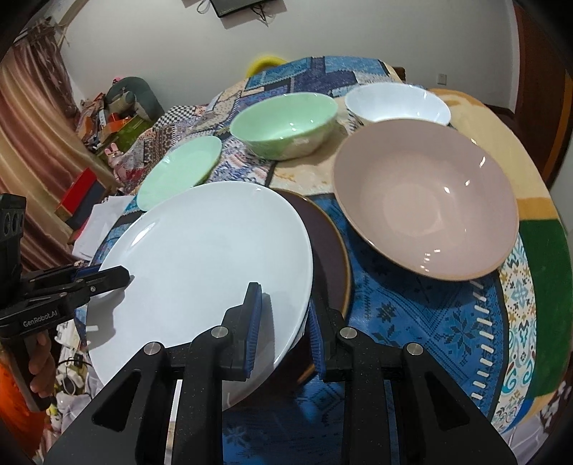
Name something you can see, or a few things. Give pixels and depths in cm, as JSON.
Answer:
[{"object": "white bowl", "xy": [398, 104], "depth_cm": 25.3}, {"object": "pink bowl", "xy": [423, 200], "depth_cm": 17.0}, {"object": "dark plate", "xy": [331, 258], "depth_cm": 14.8}, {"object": "white plate", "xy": [201, 265], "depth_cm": 15.8}]

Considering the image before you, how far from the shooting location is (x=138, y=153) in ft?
2.805

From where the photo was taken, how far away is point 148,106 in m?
1.238

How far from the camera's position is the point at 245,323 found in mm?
85

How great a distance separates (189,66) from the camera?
1.136 metres

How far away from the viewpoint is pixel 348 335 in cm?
7.4

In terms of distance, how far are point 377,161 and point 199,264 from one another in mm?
176

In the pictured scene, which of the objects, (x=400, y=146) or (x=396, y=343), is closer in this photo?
(x=396, y=343)

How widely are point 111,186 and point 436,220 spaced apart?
1.352m

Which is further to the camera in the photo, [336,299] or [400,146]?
[400,146]

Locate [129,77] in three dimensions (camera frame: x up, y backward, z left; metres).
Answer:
(1.251, -1.073, 1.173)

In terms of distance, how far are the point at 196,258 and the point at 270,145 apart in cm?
14.5

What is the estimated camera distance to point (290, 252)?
0.132m

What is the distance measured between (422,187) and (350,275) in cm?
12.3

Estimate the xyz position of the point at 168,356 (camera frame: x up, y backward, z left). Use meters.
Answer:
(-0.044, -0.066, 0.041)

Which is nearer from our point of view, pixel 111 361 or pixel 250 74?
pixel 111 361

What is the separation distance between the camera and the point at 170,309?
14.4 centimetres

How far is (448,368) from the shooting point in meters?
0.090
